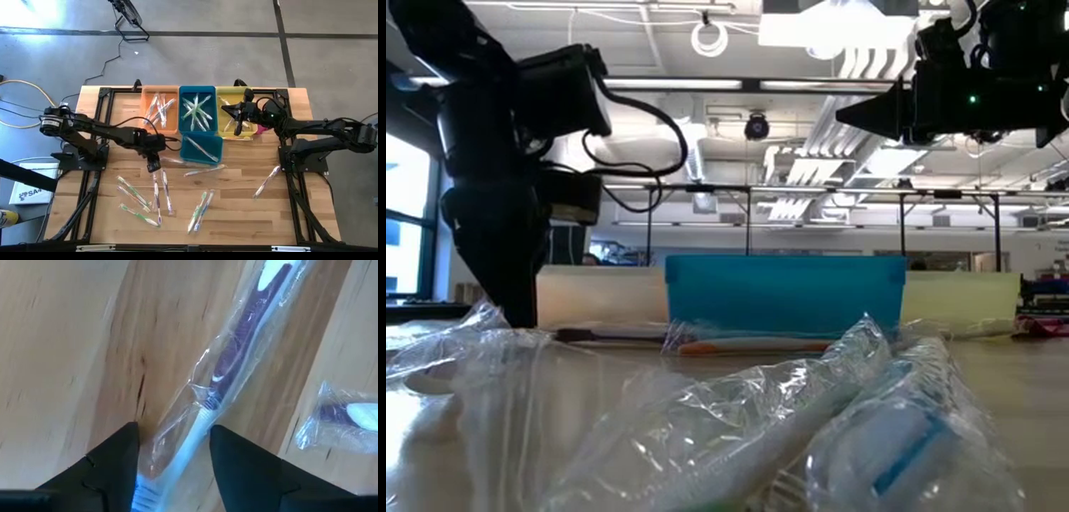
### In this wrist-cam shot, is the slim toothbrush located at (216, 400) on the left or the right side of the fingers?
right

### Up or down relative to the camera picture to get the arm pointing at the slim toothbrush located at (216, 400)?
up

